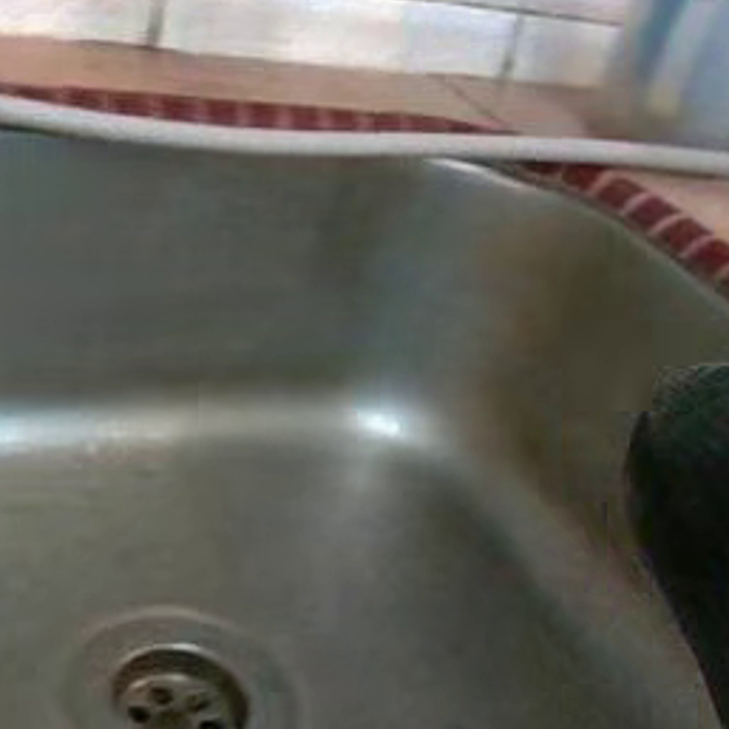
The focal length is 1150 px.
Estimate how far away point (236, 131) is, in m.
0.450
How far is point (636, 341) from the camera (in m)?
0.460
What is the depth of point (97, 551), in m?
0.463
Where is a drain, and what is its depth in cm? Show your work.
Location: (182, 704)
Opposite edges: (69, 703), (293, 703)
Size in pixels = 293 - 69 = 224 px
Physical size ~ 8.3 cm
Depth = focal length * physical size / size in pixels = 1150 * 8.3 / 224 = 42.6 cm
